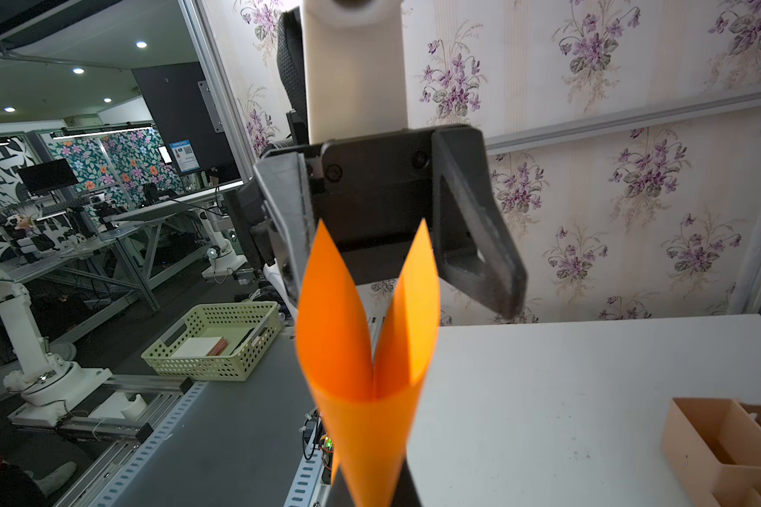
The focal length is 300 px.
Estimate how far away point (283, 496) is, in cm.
47.4
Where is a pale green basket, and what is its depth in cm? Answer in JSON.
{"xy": [211, 318], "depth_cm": 92.1}
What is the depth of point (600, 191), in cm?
60.1
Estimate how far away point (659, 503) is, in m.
0.374
